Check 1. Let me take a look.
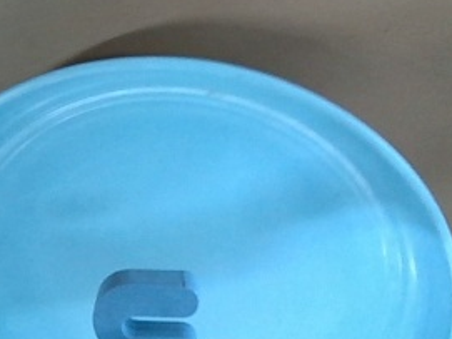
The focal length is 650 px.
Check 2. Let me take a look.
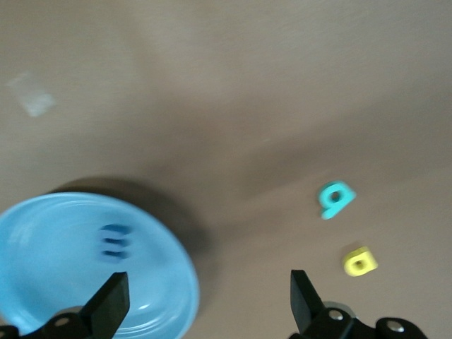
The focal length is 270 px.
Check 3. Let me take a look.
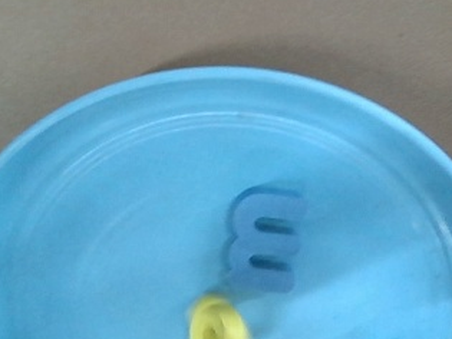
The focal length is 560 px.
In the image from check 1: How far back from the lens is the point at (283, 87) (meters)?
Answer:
approx. 0.181m
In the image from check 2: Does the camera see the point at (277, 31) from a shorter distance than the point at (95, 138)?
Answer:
yep
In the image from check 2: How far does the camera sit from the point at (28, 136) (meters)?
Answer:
approx. 0.227m
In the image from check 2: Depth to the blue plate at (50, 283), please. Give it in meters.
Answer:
approx. 0.277m
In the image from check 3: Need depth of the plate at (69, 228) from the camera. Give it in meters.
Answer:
approx. 0.193m
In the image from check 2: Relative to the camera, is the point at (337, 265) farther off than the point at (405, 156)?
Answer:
yep
